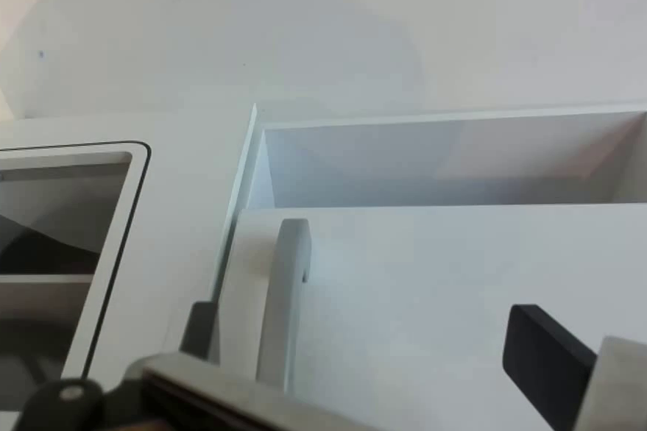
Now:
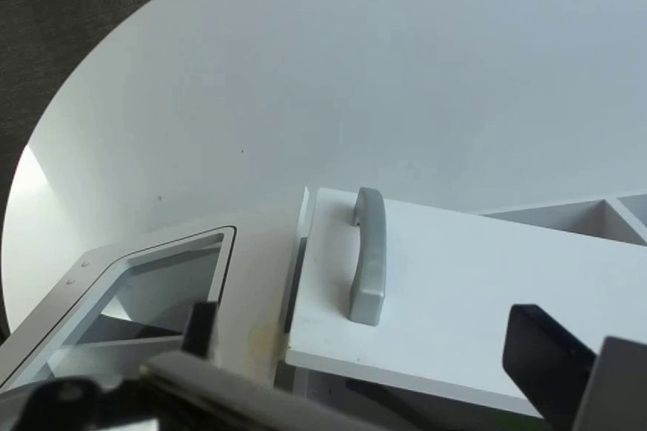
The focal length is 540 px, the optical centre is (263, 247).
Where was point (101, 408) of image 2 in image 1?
on the gripper
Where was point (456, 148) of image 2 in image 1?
[456, 16]
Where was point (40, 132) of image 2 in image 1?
out of view
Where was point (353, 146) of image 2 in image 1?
[313, 0]
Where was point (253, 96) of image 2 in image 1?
out of view
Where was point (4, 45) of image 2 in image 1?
out of view
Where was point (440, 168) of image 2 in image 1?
[429, 42]
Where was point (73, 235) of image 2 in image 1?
out of view
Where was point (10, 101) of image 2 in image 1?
out of view
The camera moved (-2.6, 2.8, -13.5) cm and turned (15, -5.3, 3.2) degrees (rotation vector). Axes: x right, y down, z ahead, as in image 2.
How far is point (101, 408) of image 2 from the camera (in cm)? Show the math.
Match in image 1: it moves with the camera, so can't triangulate
Depth: about 10.3 cm
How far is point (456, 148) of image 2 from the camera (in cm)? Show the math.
Match in image 1: (456, 16)
Lens distortion: small
Without the rotation = (456, 16) rotated by (-15, 5.3, -3.2) degrees = (488, 153)
Parallax in x = 488 - 456 = 32 px
Pixels from centre = 488 - 263 = 225 px
Depth = (focal length * move right - pixels from centre * move ahead) / parallax = (540 * (-2.6) - 225 * (-13.5)) / 32 = (-1404 - (-3037.5)) / 32 = 1633.5 / 32 = 51.0 cm
